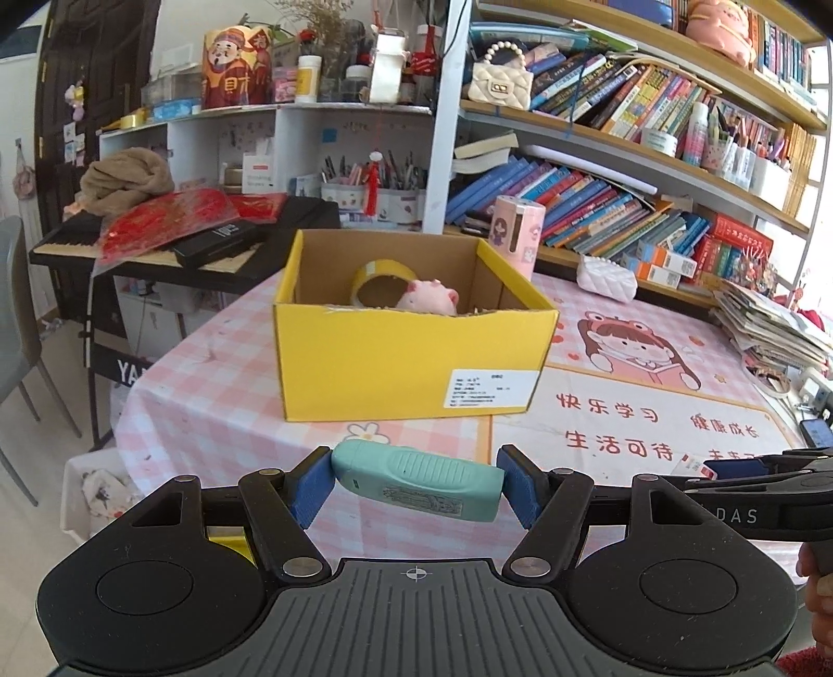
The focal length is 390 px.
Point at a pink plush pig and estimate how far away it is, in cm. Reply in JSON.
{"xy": [430, 298], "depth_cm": 37.5}
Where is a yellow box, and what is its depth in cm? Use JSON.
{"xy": [412, 360], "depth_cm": 31.7}
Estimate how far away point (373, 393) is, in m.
0.33
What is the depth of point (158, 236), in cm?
64.0
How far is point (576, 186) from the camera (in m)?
0.74
